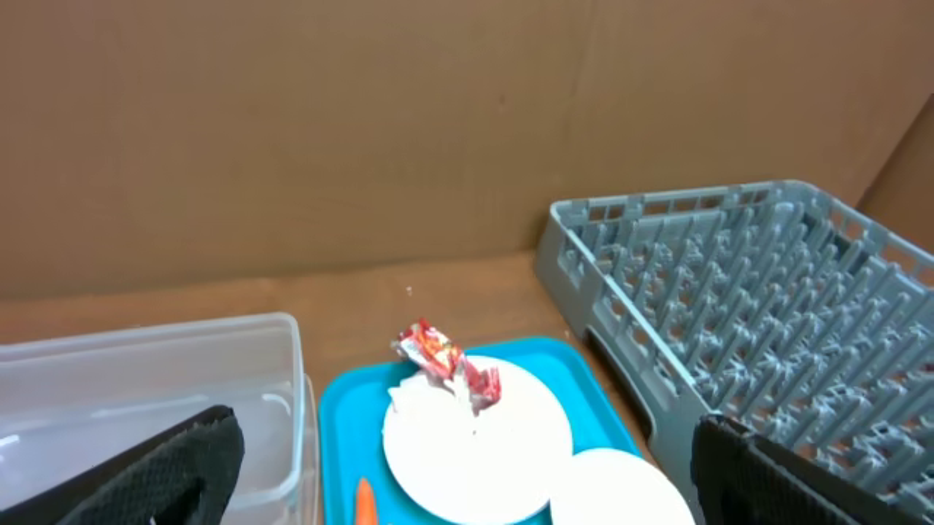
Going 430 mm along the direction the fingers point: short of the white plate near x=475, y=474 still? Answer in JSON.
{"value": false}
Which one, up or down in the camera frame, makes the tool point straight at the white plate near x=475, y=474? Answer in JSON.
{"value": "down"}
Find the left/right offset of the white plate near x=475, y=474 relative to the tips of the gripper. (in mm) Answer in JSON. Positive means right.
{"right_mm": 6}
